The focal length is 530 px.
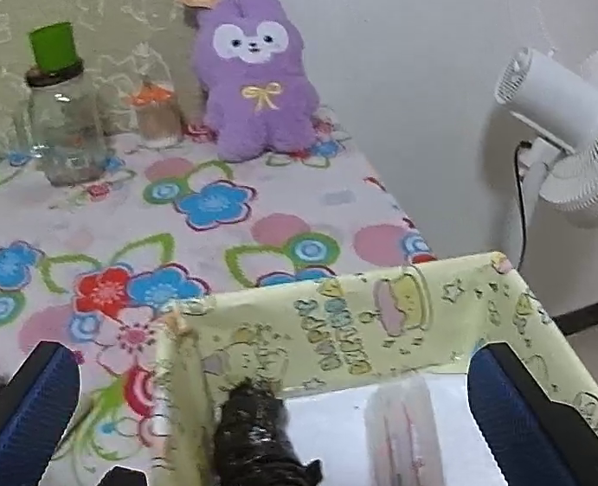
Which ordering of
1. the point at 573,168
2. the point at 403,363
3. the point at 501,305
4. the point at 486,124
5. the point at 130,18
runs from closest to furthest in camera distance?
the point at 501,305
the point at 403,363
the point at 130,18
the point at 573,168
the point at 486,124

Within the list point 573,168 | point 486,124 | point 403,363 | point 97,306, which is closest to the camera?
point 403,363

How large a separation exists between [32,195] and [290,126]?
320 mm

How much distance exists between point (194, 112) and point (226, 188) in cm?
21.7

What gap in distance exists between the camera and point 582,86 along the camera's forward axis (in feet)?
2.112

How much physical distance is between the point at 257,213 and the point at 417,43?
1.330ft

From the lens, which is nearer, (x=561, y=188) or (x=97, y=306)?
(x=97, y=306)

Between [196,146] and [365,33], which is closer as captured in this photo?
[196,146]

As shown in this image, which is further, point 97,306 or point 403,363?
point 97,306

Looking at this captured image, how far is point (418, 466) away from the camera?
0.254 m

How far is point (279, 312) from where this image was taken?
11.11 inches

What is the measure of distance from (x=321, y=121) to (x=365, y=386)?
45.0 centimetres

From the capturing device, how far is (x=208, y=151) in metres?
0.643

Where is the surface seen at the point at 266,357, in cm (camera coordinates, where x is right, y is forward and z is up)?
(-1.8, 29.7, -6.5)

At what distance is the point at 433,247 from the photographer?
3.179ft

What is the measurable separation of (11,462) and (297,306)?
0.690 ft

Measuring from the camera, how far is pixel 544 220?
100.9 centimetres

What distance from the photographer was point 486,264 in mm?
292

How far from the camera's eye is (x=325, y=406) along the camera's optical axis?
318mm

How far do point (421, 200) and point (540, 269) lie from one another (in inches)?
15.60

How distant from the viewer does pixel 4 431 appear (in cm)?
7.8

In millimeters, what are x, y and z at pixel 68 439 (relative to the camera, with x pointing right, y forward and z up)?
(-148, 311, -132)

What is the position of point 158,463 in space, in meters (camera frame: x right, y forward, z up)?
(-0.054, 0.194, -0.088)
